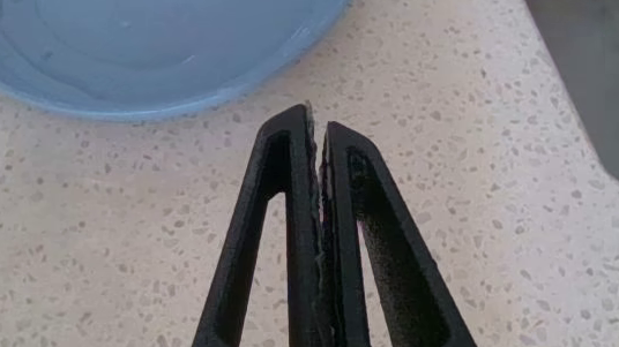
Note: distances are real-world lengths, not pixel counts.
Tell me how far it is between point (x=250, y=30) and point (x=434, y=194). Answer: approximately 107mm
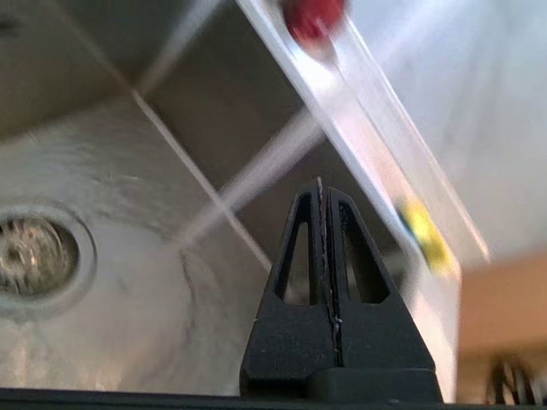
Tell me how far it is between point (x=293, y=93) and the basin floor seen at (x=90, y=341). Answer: approximately 354mm
